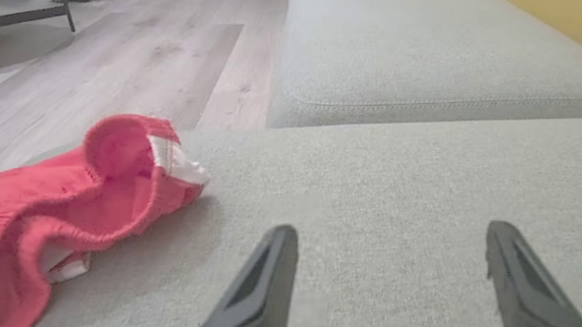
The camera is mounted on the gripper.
What's the straight distance from the spot at (266, 205) over to the spot at (62, 65)?
A. 88.2 centimeters B. 188.8 centimeters C. 19.3 centimeters D. 41.2 centimeters
Answer:
B
So how far is the spot at (541, 242) from the spot at (492, 92)?
A. 39.6 centimeters B. 21.1 centimeters
Answer:
A
How long would a straight line from the spot at (388, 80) to the spot at (537, 154) be?
A. 62.8 centimeters B. 30.7 centimeters
Answer:
B
Relative to the camera, is the spot at (537, 154) nearer than the spot at (492, 92)?
A. No B. Yes
Answer:
B
